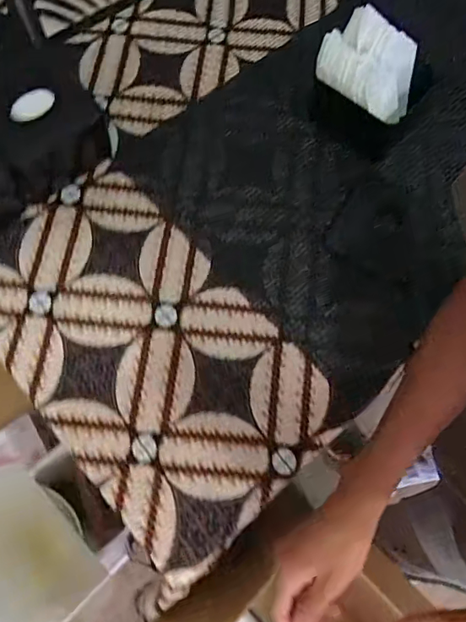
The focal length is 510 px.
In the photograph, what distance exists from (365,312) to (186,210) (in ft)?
0.838

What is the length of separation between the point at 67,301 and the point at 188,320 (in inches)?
5.69

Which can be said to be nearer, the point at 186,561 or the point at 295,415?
the point at 186,561

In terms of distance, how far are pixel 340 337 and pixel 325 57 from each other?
339 millimetres

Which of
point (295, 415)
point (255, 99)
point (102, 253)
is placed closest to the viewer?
point (295, 415)

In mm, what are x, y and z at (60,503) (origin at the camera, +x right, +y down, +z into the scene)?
(-293, 326, 868)

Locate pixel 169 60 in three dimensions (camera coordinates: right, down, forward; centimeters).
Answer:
(-9.4, -37.1, 75.9)

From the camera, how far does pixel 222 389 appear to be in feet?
1.876

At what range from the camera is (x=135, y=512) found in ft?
1.713

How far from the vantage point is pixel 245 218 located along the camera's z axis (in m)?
0.650

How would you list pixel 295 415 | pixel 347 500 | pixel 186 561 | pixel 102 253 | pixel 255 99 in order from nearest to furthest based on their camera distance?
pixel 347 500 → pixel 186 561 → pixel 295 415 → pixel 102 253 → pixel 255 99

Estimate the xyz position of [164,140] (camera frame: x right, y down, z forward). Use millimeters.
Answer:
(-94, -232, 697)

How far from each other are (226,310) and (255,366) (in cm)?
7.5

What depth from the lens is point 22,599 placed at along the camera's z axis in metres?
0.792

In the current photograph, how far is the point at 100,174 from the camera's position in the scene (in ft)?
2.198

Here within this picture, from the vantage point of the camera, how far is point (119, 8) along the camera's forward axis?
0.777 m

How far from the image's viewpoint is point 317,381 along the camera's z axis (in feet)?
1.881

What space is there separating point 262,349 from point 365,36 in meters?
0.406

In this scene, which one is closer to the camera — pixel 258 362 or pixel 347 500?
pixel 347 500

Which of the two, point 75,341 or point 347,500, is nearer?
point 347,500

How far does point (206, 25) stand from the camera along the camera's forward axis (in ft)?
2.575

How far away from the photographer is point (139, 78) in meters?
0.738

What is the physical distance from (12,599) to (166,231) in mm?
618
